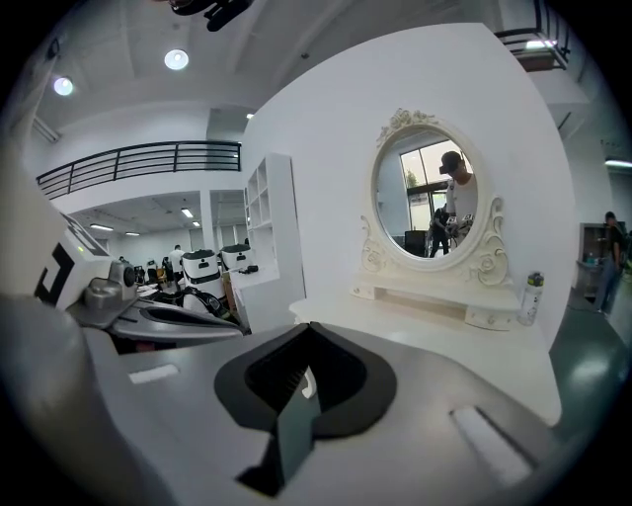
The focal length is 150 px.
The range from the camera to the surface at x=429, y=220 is fifty-three centimetres.
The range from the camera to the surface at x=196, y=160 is two hundred fifty-two centimetres.
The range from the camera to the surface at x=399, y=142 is fifty-five centimetres.
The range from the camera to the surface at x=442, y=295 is forty-one centimetres.
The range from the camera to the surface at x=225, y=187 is two hundred ninety-four centimetres.
